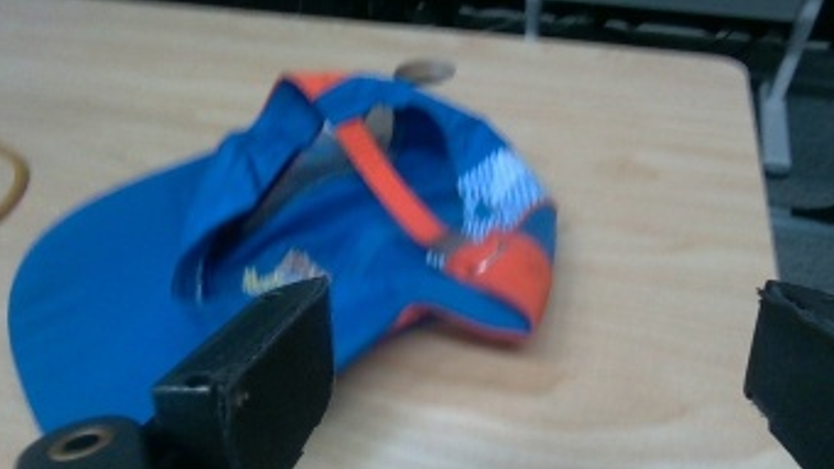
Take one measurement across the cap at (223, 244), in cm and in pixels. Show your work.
Physical size: about 23.9 cm
Edges: (12, 289), (537, 180)
Apparent size = sqrt((537 - 12)^2 + (289 - 180)^2) = 536 px
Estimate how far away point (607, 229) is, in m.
0.29
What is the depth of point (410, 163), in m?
0.32
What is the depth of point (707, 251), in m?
0.28
